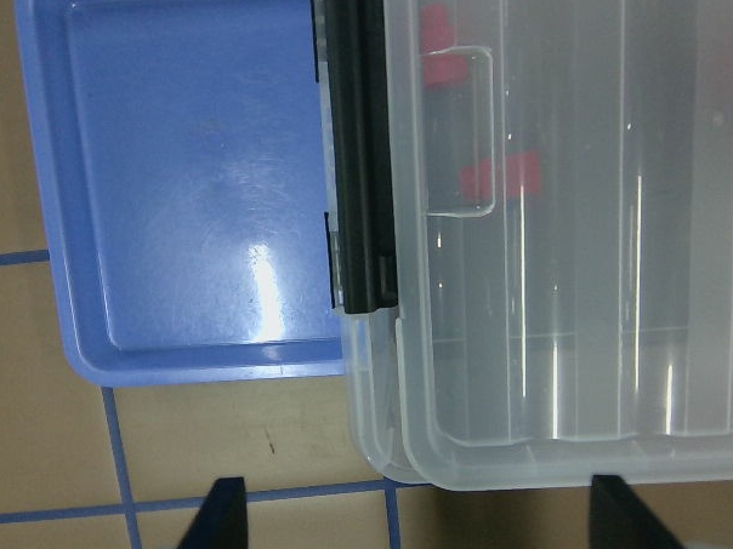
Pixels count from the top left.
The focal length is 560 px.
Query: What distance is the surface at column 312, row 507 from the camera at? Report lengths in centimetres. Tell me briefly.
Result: Approximately 51.1 centimeters.
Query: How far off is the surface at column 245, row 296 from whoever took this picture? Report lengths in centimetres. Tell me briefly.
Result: 48.1 centimeters from the camera.
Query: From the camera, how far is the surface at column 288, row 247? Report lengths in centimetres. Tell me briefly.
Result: Close to 47.4 centimeters.
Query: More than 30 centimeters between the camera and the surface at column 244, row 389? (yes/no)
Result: Yes
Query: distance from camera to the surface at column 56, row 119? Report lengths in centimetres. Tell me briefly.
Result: Roughly 44.9 centimeters from the viewpoint.
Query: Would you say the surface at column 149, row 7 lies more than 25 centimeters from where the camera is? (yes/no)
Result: Yes
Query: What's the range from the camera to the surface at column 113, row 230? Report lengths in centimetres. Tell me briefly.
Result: The surface at column 113, row 230 sits about 47.7 centimeters away.
